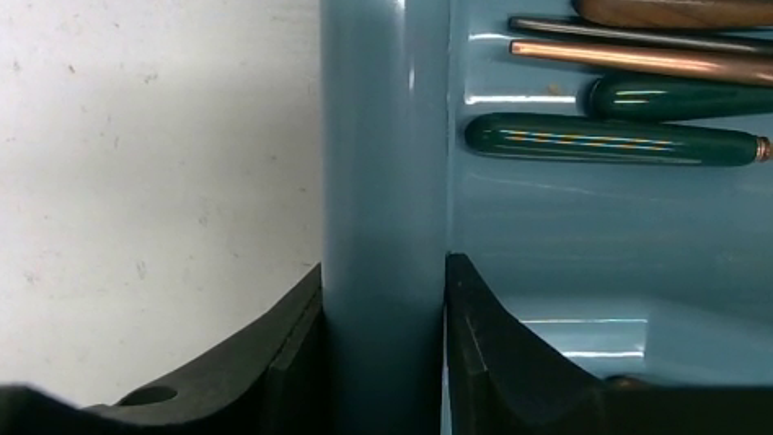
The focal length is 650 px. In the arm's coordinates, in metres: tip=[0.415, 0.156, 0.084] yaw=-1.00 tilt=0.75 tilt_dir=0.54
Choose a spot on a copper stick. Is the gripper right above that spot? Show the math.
Copper stick: at (724, 67)
Going straight down, the gripper lands at: (395, 269)
Gap right in the picture ≈ 0.090 m
Gap up in the picture ≈ 0.048 m
Picture right, in the arm's axes = (cos(yaw), sin(yaw)) = (cos(-1.00), sin(-1.00)) = (0.540, -0.841)
Picture up, in the arm's axes = (-sin(yaw), cos(yaw)) = (0.841, 0.540)
Move = gap right × picture right + gap up × picture up = 0.090 × (0.540, -0.841) + 0.048 × (0.841, 0.540) = (0.089, -0.050) m
Target = tip + move = (0.415, 0.156) + (0.089, -0.050) = (0.504, 0.106) m
Distance to move = √(0.089² + (-0.050)²) = 0.102 m
Lined up (within 0.02 m)? 0.102 ≥ 0.02, so no
